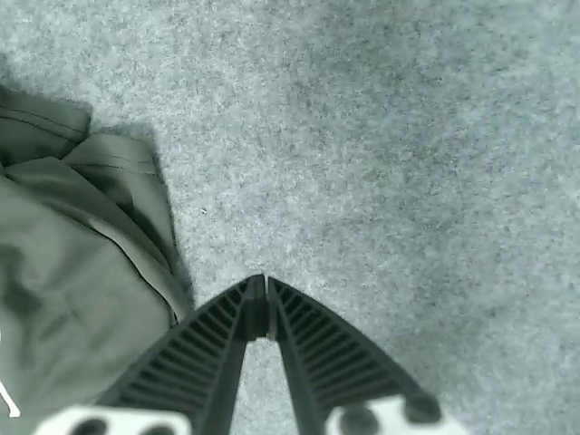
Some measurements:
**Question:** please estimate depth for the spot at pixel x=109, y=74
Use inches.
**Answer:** 9.3

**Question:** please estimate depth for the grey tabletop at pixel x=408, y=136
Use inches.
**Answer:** 9.2

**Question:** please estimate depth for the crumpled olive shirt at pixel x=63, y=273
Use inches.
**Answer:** 8.4

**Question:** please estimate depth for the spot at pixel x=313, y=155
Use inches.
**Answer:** 9.4

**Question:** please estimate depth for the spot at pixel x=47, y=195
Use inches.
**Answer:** 8.2

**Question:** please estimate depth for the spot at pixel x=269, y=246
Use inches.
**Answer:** 9.8

